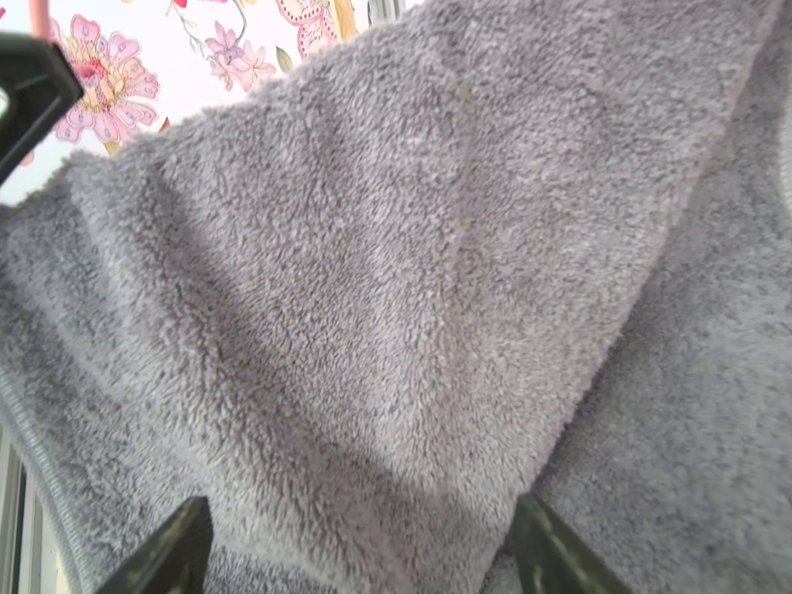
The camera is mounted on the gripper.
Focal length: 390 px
Tell me how the hand must move, in its own frame, to be at the grey towel at (473, 268).
A. left: 4 cm / down: 4 cm / forward: 6 cm
B. right: 4 cm / up: 4 cm / forward: 6 cm
C. right: 4 cm / down: 4 cm / forward: 6 cm
D. left: 4 cm / up: 4 cm / forward: 6 cm
B
